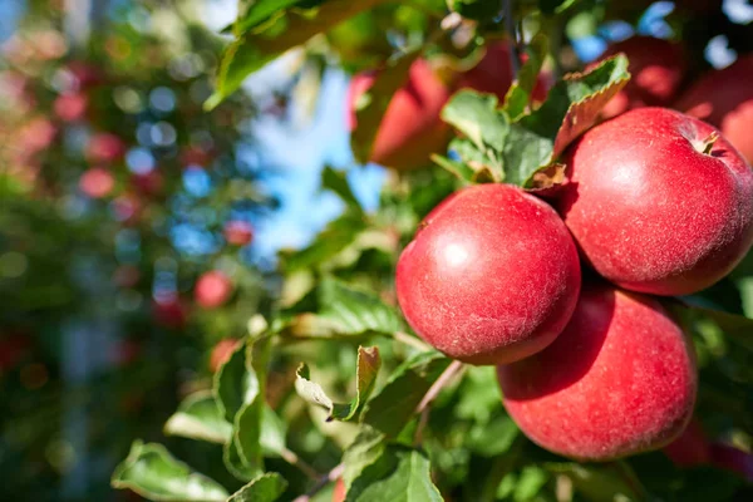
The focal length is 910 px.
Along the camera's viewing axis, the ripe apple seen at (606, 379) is 368mm out.
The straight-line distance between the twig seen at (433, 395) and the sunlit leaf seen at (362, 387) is 64mm.
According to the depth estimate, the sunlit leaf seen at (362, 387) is 353mm from the camera.
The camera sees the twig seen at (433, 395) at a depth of 407mm.
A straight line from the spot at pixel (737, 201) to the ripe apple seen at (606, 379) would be 87mm long.
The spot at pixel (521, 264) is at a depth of 346mm.
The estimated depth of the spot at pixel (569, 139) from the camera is 384mm.
